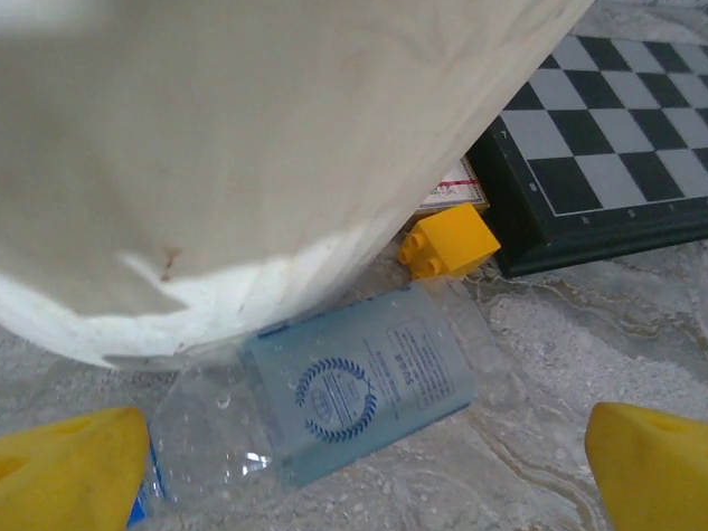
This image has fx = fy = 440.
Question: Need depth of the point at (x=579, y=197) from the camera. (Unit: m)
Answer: It's 0.261m away.

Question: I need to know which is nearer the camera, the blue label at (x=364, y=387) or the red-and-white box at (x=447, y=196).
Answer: I'd say the blue label.

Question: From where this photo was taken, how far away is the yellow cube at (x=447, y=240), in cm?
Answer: Looks like 23.0cm.

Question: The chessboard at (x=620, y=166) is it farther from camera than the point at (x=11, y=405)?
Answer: Yes

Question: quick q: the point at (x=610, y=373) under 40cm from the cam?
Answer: Yes

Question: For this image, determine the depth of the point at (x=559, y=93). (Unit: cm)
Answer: Roughly 30.6cm from the viewpoint.

